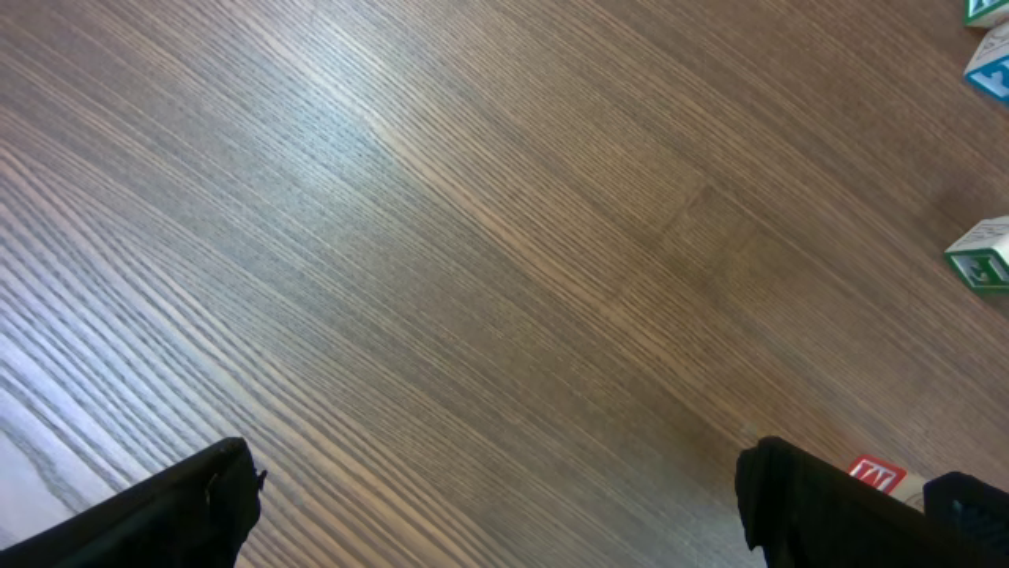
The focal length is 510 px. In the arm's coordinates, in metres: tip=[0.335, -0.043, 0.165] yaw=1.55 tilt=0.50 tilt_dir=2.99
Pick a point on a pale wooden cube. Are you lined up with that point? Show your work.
Pale wooden cube: pixel (979, 253)
Spot straight below the gripper: (481, 361)
Gap right in the image: about 0.265 m
Gap up in the image: about 0.061 m
Image right, in the arm's axes = (cos(yaw), sin(yaw)) = (cos(1.55), sin(1.55)) = (0.021, 1.000)
Image up, in the arm's axes = (-sin(yaw), cos(yaw)) = (-1.000, 0.021)
Move = gap right * image right + gap up * image up = 0.265 * (0.021, 1.000) + 0.061 * (-1.000, 0.021) = (-0.055, 0.266) m
New position = tip + move = (0.335, -0.043) + (-0.055, 0.266) = (0.280, 0.223) m
Distance to move = sqrt((-0.055)^2 + 0.266^2) = 0.272 m
Lined up (within 0.02 m)? 0.272 >= 0.02, so no
